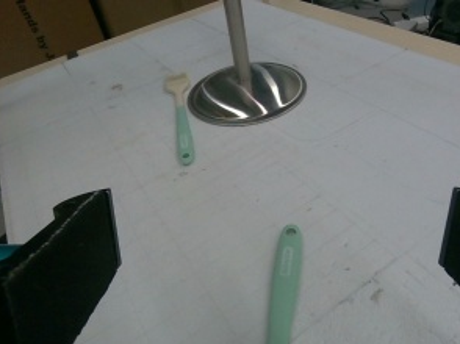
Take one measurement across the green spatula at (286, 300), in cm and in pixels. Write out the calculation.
Actual span ≈ 1.7 cm
Edge pixels: (270, 299), (296, 302)
Span in the image = √((296 − 270)² + (302 − 299)²) = 26 px
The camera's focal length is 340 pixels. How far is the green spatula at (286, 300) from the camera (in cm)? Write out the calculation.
Depth = focal length × actual span ÷ span in the image = 340 × 1.7 ÷ 26 = 22.2 cm
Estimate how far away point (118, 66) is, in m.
0.538
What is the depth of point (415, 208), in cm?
25.9
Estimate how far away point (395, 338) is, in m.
0.195
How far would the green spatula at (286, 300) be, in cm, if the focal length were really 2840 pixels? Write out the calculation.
Depth = focal length × actual span ÷ span in the image = 2840 × 1.7 ÷ 26 = 185.7 cm
